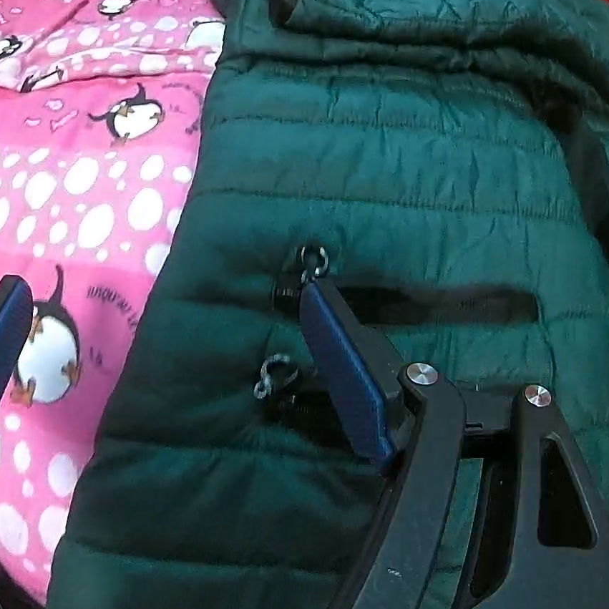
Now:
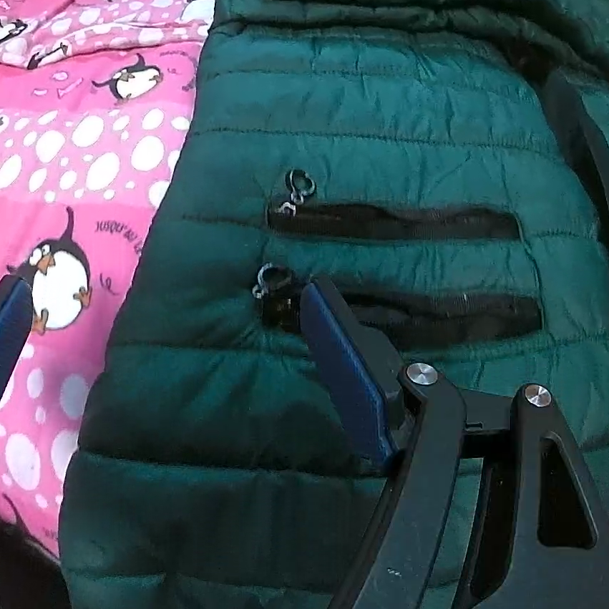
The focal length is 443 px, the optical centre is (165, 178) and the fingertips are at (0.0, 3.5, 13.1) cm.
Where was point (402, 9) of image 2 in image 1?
[426, 48]
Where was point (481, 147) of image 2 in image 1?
[506, 215]
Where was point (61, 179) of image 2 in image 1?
[51, 231]
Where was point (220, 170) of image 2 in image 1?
[225, 239]
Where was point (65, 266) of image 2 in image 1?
[53, 334]
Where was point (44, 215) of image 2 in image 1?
[32, 271]
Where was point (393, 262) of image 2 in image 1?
[406, 349]
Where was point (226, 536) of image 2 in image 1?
out of view
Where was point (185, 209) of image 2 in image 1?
[185, 282]
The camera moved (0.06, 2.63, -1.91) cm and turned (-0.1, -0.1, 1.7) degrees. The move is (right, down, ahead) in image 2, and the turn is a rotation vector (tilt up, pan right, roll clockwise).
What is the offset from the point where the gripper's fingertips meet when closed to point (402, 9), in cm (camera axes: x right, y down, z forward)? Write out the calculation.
Match in image 1: (426, 48)
Lens distortion: too large to triangulate
Estimated depth ≈ 23.4 cm
Right of the camera ≈ 14.9 cm
Down from the camera ≈ -10.6 cm
From the fingertips = (right, down, depth) − fingertips = (14.9, -10.6, 23.4) − (0.0, 3.5, 13.1) = (14.9, -14.1, 10.3) cm
Between the fingers? no
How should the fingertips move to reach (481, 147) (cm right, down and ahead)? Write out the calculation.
Match in image 1: (506, 215)
Lens distortion: too large to triangulate
Estimated depth ≈ 17.1 cm
Right of the camera ≈ 15.1 cm
Down from the camera ≈ -1.5 cm
From the fingertips = (right, down, depth) − fingertips = (15.1, -1.5, 17.1) − (0.0, 3.5, 13.1) = (15.1, -5.0, 4.0) cm
Between the fingers? no
